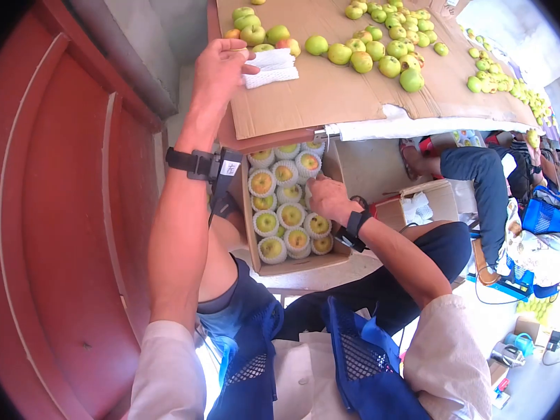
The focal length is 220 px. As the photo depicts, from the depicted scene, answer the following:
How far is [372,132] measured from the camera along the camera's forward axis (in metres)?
0.42

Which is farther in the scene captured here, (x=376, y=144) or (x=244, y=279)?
(x=376, y=144)

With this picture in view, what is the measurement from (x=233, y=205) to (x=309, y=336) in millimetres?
532

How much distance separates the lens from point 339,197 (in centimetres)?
44.8

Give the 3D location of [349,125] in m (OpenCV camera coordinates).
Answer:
(0.146, -0.180, 0.417)

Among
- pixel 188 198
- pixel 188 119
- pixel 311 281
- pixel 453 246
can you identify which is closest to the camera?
pixel 188 119

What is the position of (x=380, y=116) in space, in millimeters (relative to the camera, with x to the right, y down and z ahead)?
(241, -227, 442)

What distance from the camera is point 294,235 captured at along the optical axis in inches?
25.77

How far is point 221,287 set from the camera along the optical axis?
1.139ft

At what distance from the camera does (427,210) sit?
74.2cm

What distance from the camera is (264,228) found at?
2.095 feet

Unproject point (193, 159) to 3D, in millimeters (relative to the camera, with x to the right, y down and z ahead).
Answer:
(-102, -60, 235)

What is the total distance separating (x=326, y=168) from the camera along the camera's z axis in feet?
2.25

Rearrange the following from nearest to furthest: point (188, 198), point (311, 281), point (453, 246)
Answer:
point (188, 198) < point (453, 246) < point (311, 281)

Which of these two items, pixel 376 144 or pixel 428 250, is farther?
pixel 376 144

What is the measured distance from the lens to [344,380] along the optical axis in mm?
200

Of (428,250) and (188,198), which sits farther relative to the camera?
(428,250)

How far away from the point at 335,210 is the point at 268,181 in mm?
262

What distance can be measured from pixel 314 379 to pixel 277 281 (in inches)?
22.38

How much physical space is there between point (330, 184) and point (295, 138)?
0.13 m

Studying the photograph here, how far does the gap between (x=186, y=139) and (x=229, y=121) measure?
218 millimetres

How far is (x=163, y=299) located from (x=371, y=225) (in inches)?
14.38

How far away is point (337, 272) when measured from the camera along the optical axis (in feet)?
2.63
